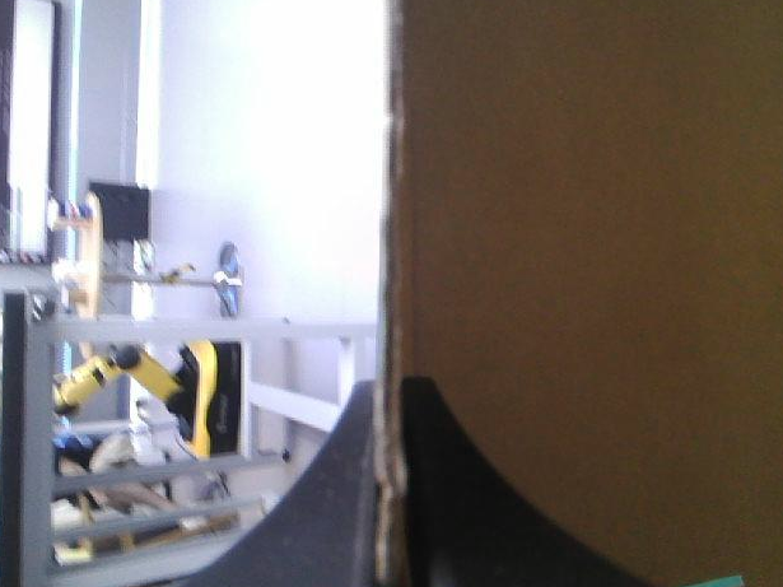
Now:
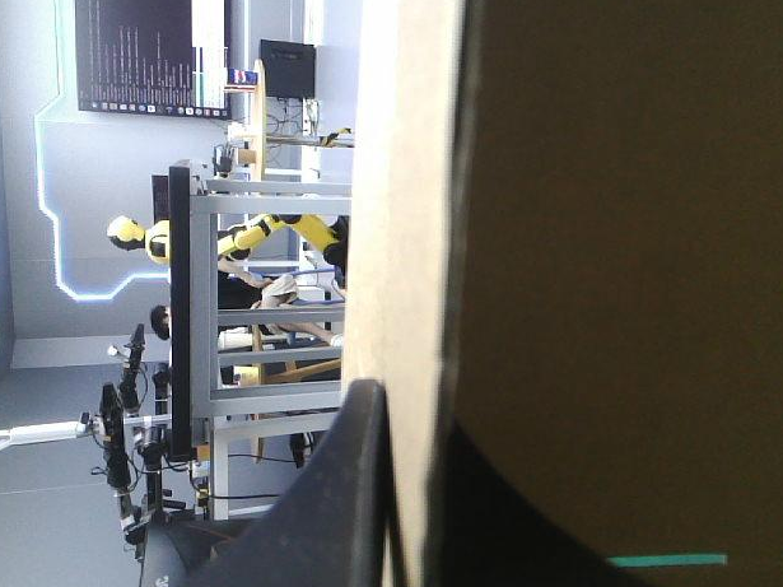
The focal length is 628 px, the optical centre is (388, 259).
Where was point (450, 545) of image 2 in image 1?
on the gripper
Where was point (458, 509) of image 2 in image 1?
on the gripper
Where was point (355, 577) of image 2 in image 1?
on the gripper
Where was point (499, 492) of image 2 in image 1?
on the gripper
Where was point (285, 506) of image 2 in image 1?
on the gripper
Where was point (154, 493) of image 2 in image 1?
out of view
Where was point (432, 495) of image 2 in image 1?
on the gripper
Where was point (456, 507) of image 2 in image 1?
on the gripper
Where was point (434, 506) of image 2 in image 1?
on the gripper
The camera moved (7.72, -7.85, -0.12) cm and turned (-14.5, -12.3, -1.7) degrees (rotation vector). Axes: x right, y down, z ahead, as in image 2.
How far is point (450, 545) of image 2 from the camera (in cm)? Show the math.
Same point in image 1: it moves with the camera, so can't triangulate
Depth ≈ 6.7 cm
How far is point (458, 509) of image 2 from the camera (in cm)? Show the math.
Same point in image 1: it moves with the camera, so can't triangulate
Depth ≈ 7.4 cm
